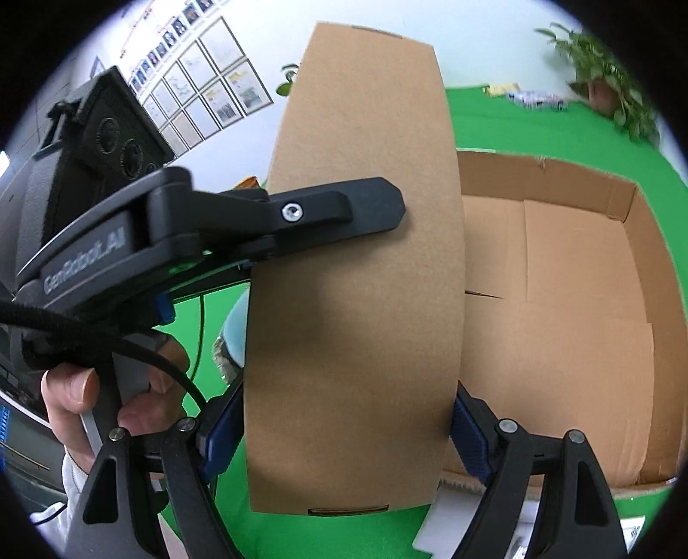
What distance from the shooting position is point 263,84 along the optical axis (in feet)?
3.490

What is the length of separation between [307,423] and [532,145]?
2.094ft

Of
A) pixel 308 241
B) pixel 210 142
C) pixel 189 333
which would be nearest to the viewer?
pixel 308 241

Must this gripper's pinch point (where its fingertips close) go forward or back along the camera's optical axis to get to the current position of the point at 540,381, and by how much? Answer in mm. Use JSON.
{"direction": "forward", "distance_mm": 54}

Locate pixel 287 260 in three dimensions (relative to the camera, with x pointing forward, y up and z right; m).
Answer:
(0.080, 0.011, -0.018)

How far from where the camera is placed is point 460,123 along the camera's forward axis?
542 mm

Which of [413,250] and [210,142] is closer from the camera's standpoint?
[413,250]

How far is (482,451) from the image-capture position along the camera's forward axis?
0.206ft

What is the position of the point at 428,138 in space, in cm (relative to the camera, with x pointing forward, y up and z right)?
(8.7, 6.2, 3.2)

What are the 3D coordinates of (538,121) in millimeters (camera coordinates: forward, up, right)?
(451, 471, 516)

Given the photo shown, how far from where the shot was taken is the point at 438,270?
88 mm

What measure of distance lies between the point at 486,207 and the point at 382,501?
1.205 feet

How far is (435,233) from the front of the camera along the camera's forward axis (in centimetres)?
8.8

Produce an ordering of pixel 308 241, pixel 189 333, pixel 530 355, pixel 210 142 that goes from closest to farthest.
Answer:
pixel 308 241 → pixel 530 355 → pixel 189 333 → pixel 210 142

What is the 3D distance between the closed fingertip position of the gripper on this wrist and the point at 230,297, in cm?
34.1

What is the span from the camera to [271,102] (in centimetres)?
116.6

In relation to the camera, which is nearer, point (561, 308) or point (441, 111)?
point (441, 111)

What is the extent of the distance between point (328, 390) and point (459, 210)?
0.260ft

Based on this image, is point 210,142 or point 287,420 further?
point 210,142

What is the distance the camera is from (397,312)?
8.6 cm

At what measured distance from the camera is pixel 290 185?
0.262 feet

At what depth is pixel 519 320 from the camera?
224mm

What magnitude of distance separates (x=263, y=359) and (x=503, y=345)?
226 millimetres

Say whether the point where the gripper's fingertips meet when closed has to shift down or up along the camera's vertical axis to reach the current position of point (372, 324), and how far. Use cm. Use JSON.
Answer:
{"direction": "up", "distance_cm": 2.8}

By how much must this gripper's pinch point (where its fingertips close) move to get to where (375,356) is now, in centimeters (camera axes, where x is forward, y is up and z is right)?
(-4.4, 1.7, 0.8)

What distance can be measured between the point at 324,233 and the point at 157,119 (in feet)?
8.136

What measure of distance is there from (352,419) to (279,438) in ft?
0.086
